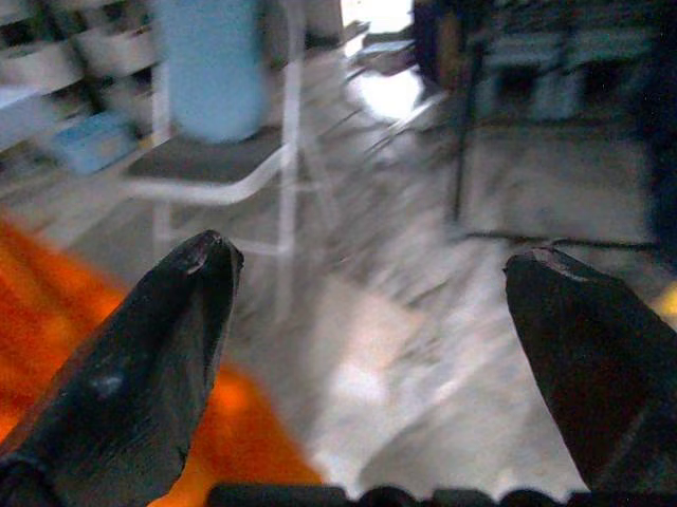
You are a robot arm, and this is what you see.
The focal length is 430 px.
Work out whether pixel (x=198, y=393) or pixel (x=342, y=343) is the more distant one. Answer in a sentence.
It would be pixel (x=342, y=343).

In this picture, how far from the camera is pixel (x=585, y=438)? Tell me briefly.
About 7.3 centimetres.

Can you tell if pixel (x=408, y=395) is closer to the camera than pixel (x=112, y=317)?
nope

camera to pixel (x=165, y=458) distance pls
Tell me briefly.
Around 6.9 centimetres.

